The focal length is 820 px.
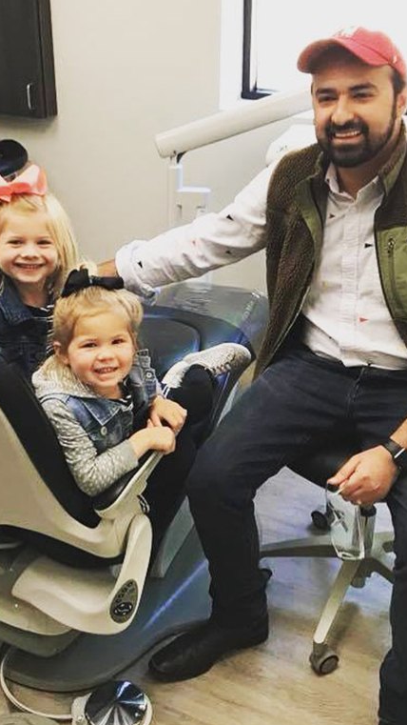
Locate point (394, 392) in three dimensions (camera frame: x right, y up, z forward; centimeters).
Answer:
(37, -6, 159)

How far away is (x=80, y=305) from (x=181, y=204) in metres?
0.98

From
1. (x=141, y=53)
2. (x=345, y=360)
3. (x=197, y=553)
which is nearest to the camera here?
(x=345, y=360)

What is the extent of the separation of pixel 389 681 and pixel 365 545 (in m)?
0.41

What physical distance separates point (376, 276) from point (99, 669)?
37.2 inches

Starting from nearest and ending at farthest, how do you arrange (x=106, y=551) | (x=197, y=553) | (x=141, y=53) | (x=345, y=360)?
(x=106, y=551) < (x=345, y=360) < (x=197, y=553) < (x=141, y=53)

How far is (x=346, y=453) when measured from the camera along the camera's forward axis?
1597 millimetres

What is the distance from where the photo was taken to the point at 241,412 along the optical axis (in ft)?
5.45

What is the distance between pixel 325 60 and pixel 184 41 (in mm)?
1188

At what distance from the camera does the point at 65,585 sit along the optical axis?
4.72ft

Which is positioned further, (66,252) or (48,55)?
(48,55)

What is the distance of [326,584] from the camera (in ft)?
6.27

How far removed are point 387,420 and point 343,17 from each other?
149 centimetres

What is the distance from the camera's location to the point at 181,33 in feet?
8.34

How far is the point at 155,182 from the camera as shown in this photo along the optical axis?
9.15 ft

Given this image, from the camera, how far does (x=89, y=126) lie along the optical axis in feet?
9.27

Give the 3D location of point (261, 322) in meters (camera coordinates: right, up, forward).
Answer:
(0.15, 0.10, 2.15)

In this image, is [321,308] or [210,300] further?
[210,300]

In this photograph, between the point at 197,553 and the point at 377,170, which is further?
the point at 197,553

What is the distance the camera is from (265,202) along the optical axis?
170cm

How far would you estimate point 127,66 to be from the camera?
2.67 metres

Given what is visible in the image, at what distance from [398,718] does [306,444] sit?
0.52 meters

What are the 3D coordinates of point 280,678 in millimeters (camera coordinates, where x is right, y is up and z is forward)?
(154, -635, 1659)
